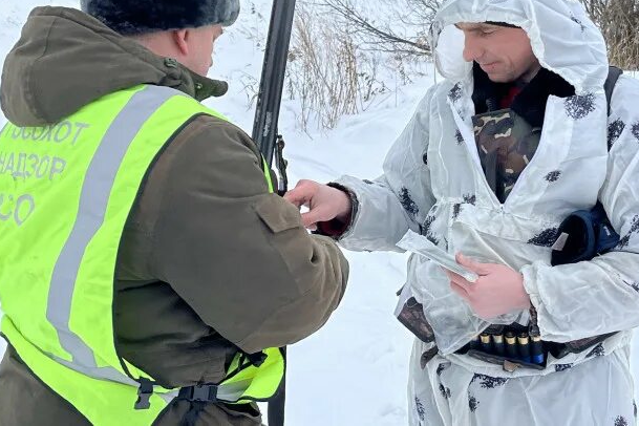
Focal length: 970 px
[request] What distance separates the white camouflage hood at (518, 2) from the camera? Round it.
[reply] 1.8 metres
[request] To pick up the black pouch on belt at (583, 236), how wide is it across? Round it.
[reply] 0.1 metres
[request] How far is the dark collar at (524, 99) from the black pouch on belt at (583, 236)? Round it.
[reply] 0.3 metres
